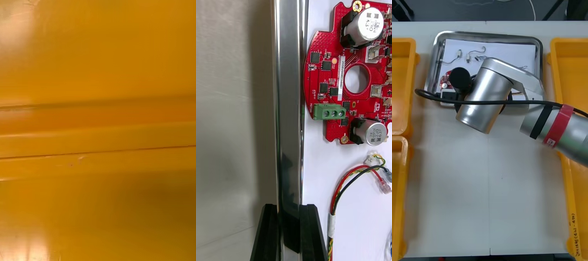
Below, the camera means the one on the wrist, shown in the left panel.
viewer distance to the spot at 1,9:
0.22 m
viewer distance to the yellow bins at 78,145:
0.18 m
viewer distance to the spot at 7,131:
0.18 m
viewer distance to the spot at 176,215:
0.27 m
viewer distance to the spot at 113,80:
0.24 m
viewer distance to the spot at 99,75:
0.24 m
